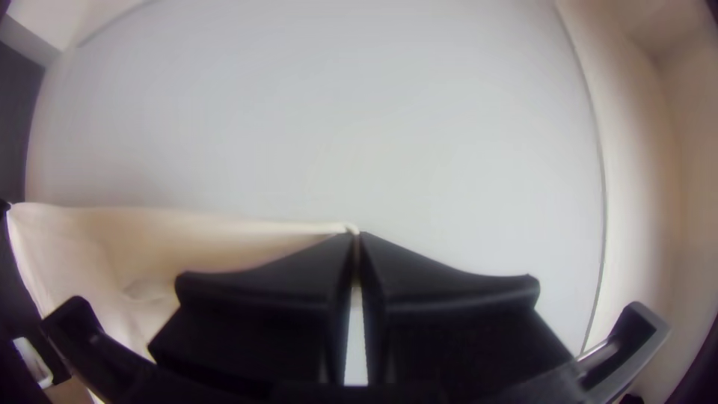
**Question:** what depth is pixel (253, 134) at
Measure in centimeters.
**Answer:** 15.5 centimeters

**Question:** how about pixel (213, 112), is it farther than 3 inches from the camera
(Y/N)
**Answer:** Y

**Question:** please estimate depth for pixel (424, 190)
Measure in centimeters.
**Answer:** 16.5 centimeters

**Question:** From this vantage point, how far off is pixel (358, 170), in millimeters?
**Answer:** 161 millimeters

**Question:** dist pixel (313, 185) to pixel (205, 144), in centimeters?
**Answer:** 8.1 centimeters

